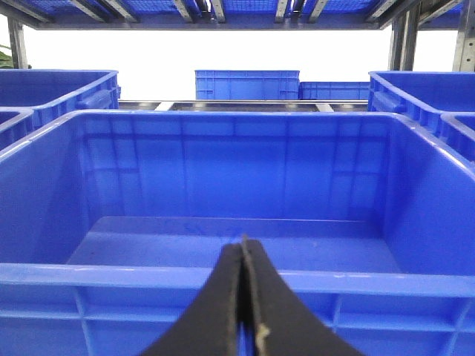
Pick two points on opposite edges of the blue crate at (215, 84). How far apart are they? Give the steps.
Physical size ≈ 42.5 cm
Edge pixels: (196, 85), (298, 85)
Apparent size = 298 - 196 = 102 px
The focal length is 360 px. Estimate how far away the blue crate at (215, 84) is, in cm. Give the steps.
Depth = focal length * physical size / apparent size = 360 * 42.5 / 102 = 150.0 cm
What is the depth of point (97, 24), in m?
2.105
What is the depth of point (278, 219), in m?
0.530
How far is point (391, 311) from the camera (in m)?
0.198
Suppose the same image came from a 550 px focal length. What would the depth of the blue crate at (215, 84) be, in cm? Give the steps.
Depth = focal length * physical size / apparent size = 550 * 42.5 / 102 = 229.2 cm
